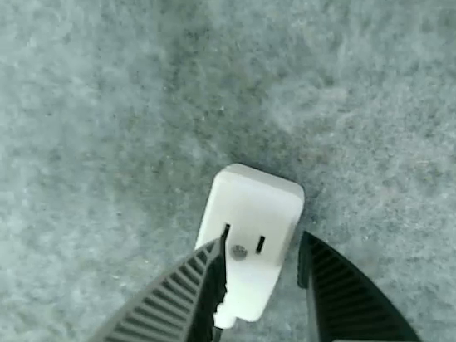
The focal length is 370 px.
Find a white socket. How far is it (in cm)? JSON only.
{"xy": [253, 203], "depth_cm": 11.9}
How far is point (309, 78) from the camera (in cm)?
12.2
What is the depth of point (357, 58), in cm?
11.8
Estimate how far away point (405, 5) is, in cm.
11.2
